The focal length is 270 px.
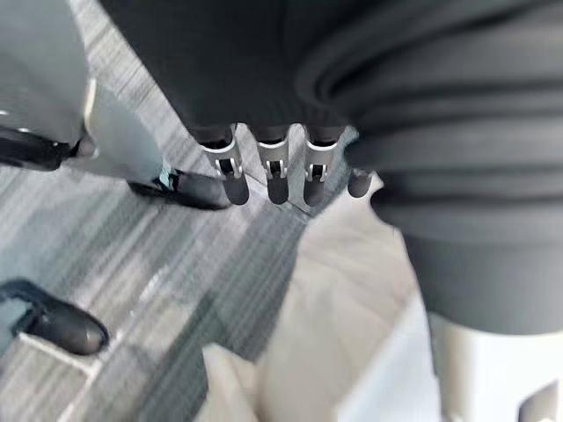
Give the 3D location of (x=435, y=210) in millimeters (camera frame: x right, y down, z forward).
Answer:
(31, -2, 56)

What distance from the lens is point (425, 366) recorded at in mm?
158

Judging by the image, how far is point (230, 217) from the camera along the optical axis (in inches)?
21.08

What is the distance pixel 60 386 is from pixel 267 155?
1.927ft

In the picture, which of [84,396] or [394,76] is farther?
[84,396]

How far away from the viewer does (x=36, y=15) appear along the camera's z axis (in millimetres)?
159

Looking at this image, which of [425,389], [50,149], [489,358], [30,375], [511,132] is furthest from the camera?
[30,375]

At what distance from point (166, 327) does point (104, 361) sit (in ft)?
0.382

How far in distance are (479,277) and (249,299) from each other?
0.502 meters

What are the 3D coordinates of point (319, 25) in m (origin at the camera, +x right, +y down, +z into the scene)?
(0.006, -0.036, 0.050)

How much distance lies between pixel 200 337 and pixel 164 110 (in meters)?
0.446

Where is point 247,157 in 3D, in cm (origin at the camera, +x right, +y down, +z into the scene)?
(-8.7, -12.8, 55.6)

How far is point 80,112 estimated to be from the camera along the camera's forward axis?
0.212 metres

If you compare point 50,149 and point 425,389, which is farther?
point 50,149

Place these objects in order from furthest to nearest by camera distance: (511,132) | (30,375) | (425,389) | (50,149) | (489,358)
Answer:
(30,375) > (50,149) > (425,389) > (489,358) > (511,132)

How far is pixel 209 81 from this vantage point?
0.238 feet

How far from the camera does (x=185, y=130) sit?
1.757 ft

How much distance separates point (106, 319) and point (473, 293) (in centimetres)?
58.2

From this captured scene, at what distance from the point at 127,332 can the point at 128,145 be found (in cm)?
36.4

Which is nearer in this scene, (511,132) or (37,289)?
(511,132)

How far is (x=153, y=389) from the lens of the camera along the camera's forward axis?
1.582 ft

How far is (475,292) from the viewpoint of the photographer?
62 millimetres

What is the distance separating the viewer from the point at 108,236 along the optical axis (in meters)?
0.491
